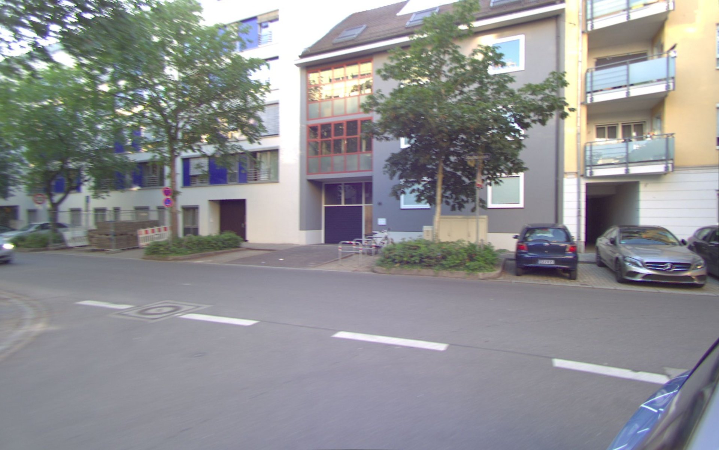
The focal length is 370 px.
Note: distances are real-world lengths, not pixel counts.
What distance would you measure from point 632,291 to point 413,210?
10567 millimetres

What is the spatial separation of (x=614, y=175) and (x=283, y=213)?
15983mm

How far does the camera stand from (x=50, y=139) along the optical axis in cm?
2239

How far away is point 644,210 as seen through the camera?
47.2 ft

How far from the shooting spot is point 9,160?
27962mm

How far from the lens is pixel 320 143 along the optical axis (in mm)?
21470

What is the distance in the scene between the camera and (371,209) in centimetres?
2133

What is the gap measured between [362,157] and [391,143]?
1748 mm

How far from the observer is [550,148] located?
15.7m

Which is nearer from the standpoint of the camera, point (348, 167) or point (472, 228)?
point (472, 228)

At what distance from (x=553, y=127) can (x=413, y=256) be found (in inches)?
359

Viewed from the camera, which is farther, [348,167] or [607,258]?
[348,167]

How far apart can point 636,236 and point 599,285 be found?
169 inches

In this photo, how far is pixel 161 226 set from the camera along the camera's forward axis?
70.6 feet

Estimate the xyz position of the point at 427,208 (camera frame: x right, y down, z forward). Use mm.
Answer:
(3504, -572, 17940)

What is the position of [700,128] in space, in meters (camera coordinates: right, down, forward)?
(12.77, -3.28, 13.71)

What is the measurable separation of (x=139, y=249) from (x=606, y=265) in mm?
20885

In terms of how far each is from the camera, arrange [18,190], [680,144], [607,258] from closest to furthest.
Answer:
[607,258] → [680,144] → [18,190]

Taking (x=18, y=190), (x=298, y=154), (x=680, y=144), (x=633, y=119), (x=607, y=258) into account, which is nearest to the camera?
(x=607, y=258)

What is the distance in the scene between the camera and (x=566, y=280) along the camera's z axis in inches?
398

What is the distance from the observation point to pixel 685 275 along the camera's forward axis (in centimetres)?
899

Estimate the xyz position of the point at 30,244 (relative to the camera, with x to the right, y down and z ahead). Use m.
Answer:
(-18.48, 1.29, 21.19)

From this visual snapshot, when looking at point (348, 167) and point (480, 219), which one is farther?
point (348, 167)
